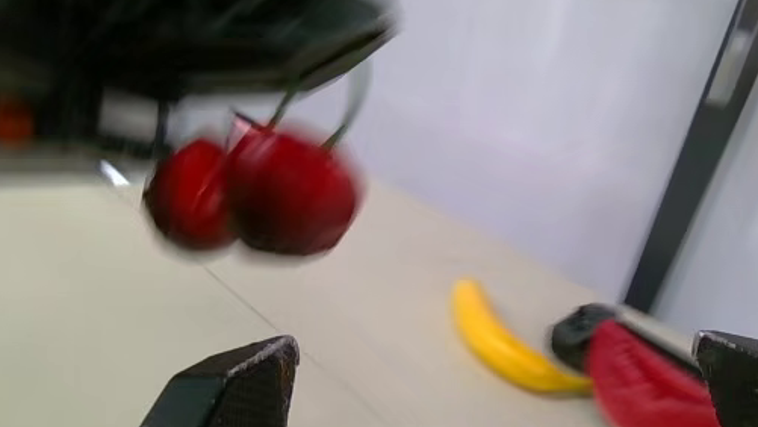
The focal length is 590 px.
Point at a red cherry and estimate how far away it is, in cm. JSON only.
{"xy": [183, 197], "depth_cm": 13.4}
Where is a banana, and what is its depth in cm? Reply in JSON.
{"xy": [527, 368], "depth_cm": 48.0}
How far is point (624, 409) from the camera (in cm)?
44.2
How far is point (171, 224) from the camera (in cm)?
13.7
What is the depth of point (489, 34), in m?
0.90
